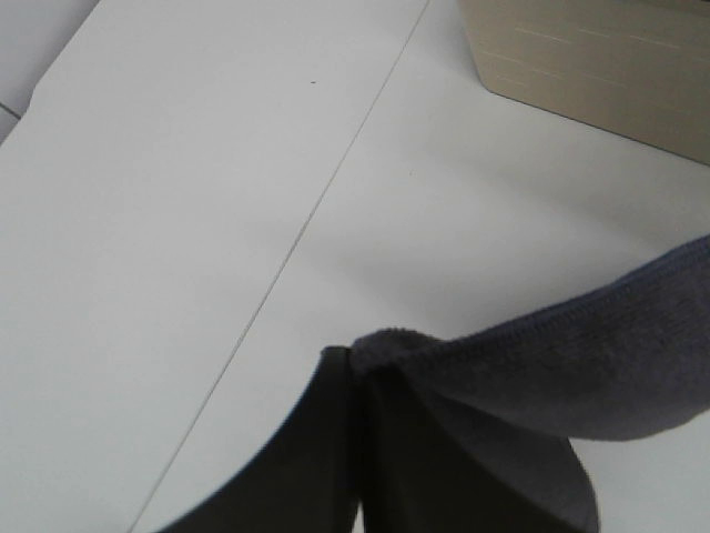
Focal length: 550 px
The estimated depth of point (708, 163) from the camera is 50.2 cm.
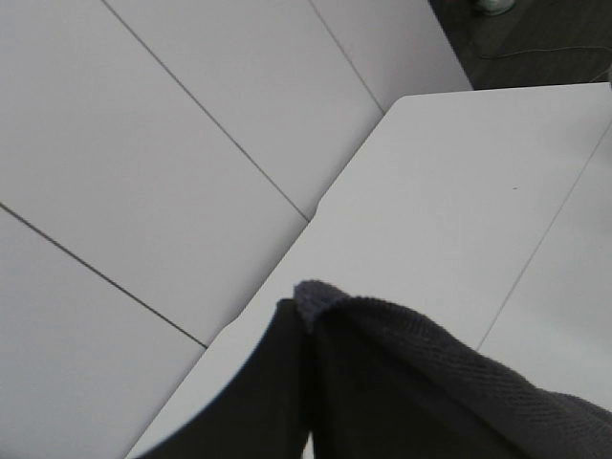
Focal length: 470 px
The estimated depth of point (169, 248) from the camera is 103.8 cm.
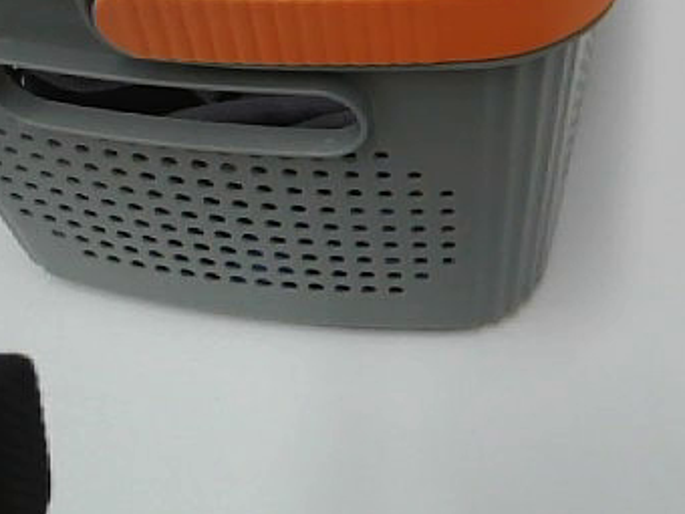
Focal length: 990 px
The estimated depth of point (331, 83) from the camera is 28.0 cm.
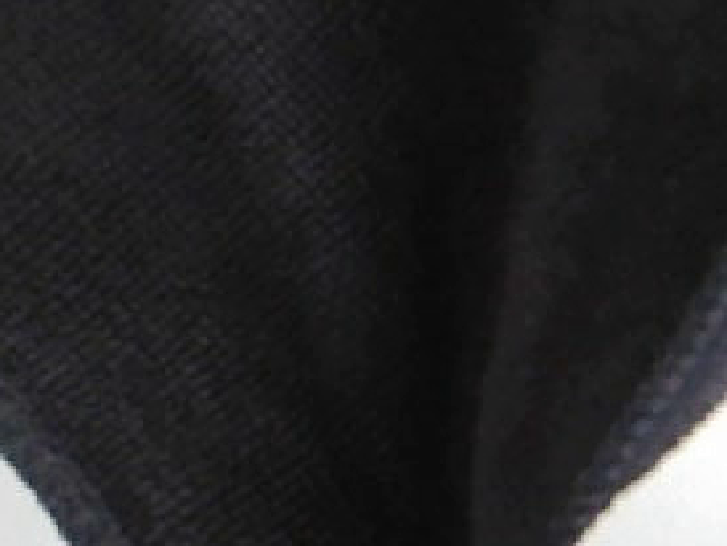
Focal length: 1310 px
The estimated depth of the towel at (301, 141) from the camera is 13.0 cm.
